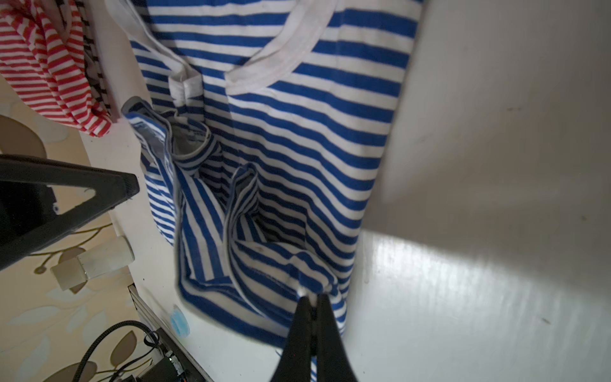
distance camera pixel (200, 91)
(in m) approximately 0.147 meters
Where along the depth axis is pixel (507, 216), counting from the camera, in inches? approximately 3.1 inches
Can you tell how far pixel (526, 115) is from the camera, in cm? approximately 6.8 centimeters
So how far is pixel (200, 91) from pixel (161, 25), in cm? approximately 5.4 centimeters
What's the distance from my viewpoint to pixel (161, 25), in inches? approximately 5.9 inches
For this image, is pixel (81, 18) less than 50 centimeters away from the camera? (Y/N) Y
